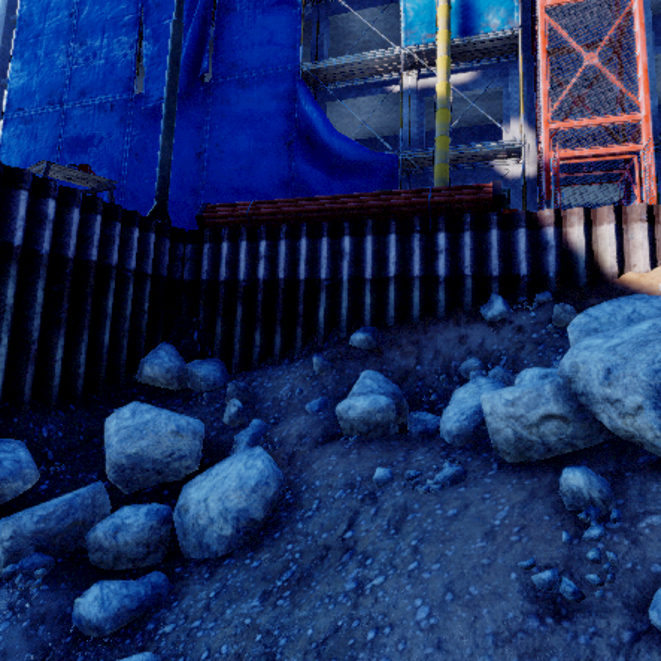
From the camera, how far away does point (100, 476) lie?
7713 millimetres

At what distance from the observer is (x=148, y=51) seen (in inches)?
772

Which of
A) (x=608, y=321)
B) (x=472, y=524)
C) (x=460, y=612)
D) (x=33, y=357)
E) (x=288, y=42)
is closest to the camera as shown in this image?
(x=460, y=612)

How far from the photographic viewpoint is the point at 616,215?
8.29 metres

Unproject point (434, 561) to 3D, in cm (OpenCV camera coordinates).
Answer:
(81, 175, 392)

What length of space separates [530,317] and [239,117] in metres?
14.8

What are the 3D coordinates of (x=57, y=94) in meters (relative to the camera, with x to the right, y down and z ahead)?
(-12.96, -11.24, 21.76)

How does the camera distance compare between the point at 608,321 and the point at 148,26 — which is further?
the point at 148,26

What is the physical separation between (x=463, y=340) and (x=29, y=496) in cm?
705

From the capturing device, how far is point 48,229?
8047mm

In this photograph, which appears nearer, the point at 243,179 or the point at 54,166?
the point at 54,166

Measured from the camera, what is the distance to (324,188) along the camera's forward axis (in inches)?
653

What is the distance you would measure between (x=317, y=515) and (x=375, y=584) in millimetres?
1503

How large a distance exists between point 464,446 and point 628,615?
284 cm

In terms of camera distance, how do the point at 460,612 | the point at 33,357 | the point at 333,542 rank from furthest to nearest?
the point at 33,357
the point at 333,542
the point at 460,612

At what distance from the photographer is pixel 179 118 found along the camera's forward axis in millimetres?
19226

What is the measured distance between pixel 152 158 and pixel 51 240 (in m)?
13.0

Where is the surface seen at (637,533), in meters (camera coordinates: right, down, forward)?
(2.07, 1.34, 3.36)

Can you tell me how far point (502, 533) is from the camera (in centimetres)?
394

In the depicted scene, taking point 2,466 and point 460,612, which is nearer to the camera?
point 460,612

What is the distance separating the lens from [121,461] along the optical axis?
23.0ft

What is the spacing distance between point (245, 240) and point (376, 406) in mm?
5814

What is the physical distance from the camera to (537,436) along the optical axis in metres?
4.65
